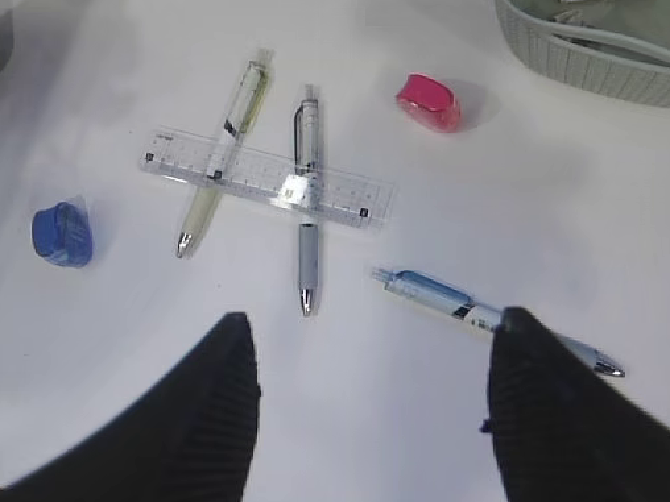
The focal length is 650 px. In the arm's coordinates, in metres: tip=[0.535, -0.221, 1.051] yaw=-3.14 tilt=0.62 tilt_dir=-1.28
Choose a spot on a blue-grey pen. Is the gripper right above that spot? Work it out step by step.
Blue-grey pen: pixel (408, 283)
Going straight down, the gripper lands at: (448, 307)
Offset right in the image ≈ -0.024 m
Offset up in the image ≈ 0.013 m
Image right, in the arm's axes = (cos(yaw), sin(yaw)) = (cos(-3.14), sin(-3.14)) = (-1.000, -0.002)
Image up, in the arm's axes = (-sin(yaw), cos(yaw)) = (0.002, -1.000)
Move = offset right × image right + offset up × image up = -0.024 × (-1.000, -0.002) + 0.013 × (0.002, -1.000) = (0.024, -0.013) m
Goal = tip + move = (0.535, -0.221) + (0.024, -0.013) = (0.559, -0.234) m
Length of the move = √(0.024² + (-0.013)²) = 0.027 m
Lined up (within 0.02 m)? 0.027 ≥ 0.02, so no
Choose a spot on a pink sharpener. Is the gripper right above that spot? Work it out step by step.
Pink sharpener: pixel (426, 99)
Going straight down, the gripper lands at: (448, 307)
Offset right in the image ≈ -0.010 m
Offset up in the image ≈ 0.120 m
Image right, in the arm's axes = (cos(yaw), sin(yaw)) = (cos(-3.14), sin(-3.14)) = (-1.000, -0.002)
Image up, in the arm's axes = (-sin(yaw), cos(yaw)) = (0.002, -1.000)
Move = offset right × image right + offset up × image up = -0.010 × (-1.000, -0.002) + 0.120 × (0.002, -1.000) = (0.010, -0.120) m
Goal = tip + move = (0.535, -0.221) + (0.010, -0.120) = (0.545, -0.341) m
Length of the move = √(0.010² + (-0.120)²) = 0.120 m
Lined up (within 0.02 m)? 0.120 ≥ 0.02, so no
